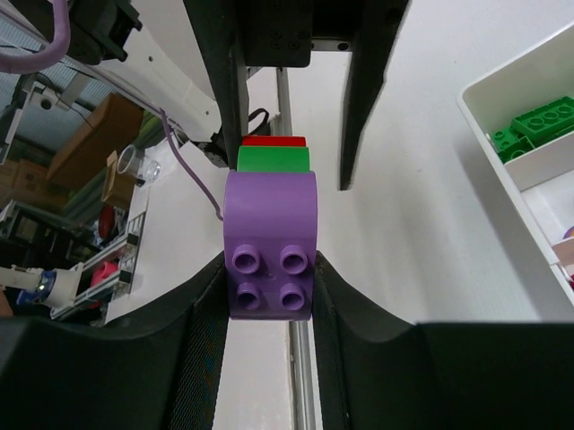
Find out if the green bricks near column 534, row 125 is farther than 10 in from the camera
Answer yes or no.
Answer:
yes
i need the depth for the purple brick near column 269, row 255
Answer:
5 in
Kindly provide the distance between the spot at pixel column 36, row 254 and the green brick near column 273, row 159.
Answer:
87 in
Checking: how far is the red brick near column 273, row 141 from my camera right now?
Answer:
7 in
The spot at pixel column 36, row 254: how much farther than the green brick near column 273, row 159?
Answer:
68 in
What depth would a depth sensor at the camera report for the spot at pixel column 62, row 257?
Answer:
79 in
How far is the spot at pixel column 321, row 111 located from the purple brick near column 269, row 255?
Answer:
23 in
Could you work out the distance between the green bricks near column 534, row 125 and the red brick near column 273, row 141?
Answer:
13 in
